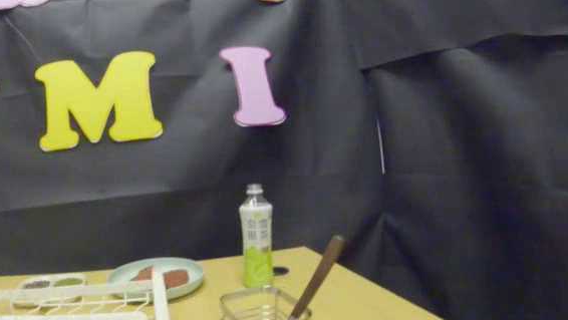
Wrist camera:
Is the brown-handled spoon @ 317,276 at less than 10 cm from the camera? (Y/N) N
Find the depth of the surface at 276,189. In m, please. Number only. 0.977
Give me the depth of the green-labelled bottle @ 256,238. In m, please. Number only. 0.569
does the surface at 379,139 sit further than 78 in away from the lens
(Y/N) N
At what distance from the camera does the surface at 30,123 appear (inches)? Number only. 26.8
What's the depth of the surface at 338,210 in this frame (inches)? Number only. 41.5
